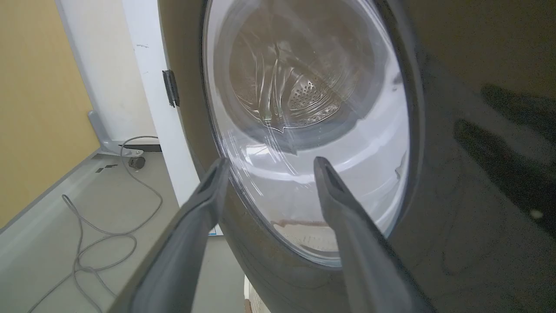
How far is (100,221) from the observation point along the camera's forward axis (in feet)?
2.327

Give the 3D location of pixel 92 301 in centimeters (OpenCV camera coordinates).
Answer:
(-45.0, 37.1, 49.7)

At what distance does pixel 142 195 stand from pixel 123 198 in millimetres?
67

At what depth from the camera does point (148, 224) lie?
2.288 ft

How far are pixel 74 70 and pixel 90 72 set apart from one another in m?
0.052

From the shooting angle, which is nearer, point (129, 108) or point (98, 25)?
point (98, 25)

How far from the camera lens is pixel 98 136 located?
0.933 m

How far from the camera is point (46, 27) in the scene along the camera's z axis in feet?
2.190

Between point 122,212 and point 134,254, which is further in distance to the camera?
point 122,212

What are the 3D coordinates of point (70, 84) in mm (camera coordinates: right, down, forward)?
(-788, -257, 784)

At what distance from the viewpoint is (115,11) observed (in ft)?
2.395

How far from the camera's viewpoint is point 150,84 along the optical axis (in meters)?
0.389

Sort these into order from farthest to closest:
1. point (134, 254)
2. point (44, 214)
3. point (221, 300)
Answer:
point (44, 214) > point (134, 254) > point (221, 300)

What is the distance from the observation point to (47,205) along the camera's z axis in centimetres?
73.5

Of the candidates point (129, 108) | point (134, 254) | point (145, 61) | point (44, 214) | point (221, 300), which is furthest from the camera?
point (129, 108)

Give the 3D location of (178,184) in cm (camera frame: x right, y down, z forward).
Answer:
(-23.7, 8.1, 52.1)

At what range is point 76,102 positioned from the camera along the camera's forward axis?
818mm

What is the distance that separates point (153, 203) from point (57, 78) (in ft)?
1.893

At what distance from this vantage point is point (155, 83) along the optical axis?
1.273 ft

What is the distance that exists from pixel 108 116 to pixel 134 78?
24.4 centimetres

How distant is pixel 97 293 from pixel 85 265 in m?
0.113

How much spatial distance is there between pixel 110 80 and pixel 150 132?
0.267 metres

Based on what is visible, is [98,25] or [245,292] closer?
[245,292]
